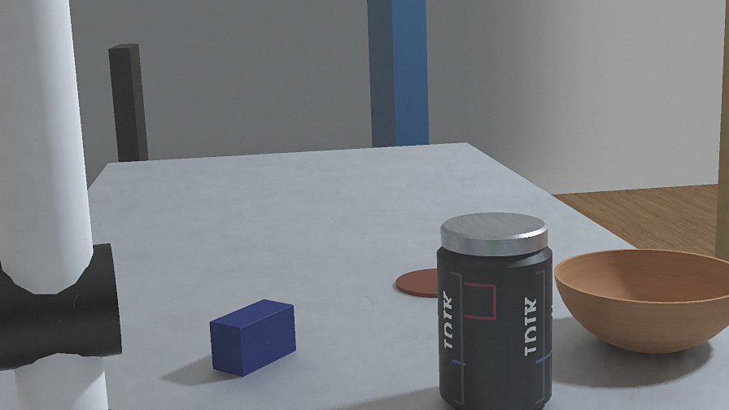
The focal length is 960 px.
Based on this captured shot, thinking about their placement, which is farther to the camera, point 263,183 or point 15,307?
point 263,183

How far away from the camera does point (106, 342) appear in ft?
1.775

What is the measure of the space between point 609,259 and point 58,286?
501 millimetres

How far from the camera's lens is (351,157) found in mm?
1715

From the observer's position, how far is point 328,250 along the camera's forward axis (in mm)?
1096

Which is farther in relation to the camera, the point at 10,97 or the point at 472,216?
the point at 472,216

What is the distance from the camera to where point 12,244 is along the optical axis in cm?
51.4

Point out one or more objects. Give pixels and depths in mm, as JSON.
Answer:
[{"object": "block", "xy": [252, 337], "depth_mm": 745}, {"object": "bowl", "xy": [647, 285], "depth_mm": 843}, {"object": "jar", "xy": [495, 311], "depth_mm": 630}]

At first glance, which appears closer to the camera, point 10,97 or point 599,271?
point 10,97

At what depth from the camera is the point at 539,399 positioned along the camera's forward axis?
653 millimetres

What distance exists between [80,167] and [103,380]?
0.432 feet

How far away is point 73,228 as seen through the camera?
0.521 meters

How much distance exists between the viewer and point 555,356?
0.759 metres

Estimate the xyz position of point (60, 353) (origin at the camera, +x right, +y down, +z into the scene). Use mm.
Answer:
(-169, 83, 537)

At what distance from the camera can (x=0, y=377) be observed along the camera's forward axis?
0.758 m

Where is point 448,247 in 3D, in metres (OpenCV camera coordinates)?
(0.056, 0.029, 0.645)

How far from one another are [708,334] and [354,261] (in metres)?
0.420

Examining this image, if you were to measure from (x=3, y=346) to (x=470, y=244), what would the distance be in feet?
0.951
